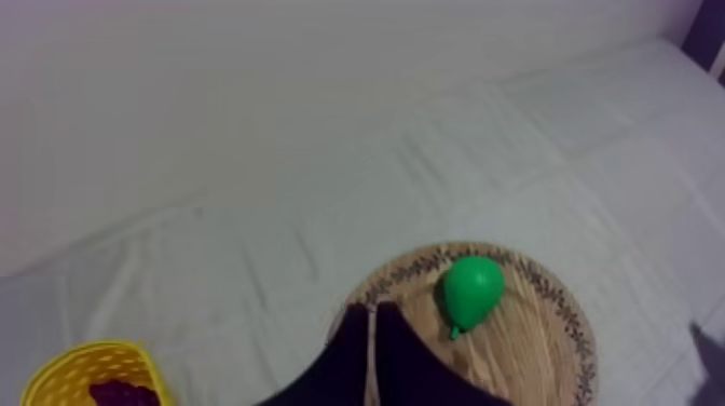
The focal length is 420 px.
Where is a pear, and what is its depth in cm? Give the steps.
Pixel: (474, 292)
Edges: (443, 273), (488, 314)
Span in the image = sqrt((488 - 443)^2 + (314 - 273)^2) = 61 px
Real span ≈ 7.5 cm
Distance = focal length * real span / span in the image = 420 * 7.5 / 61 = 51.6 cm
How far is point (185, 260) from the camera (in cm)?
57.2
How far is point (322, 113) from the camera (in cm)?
60.0
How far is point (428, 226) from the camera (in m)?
0.594
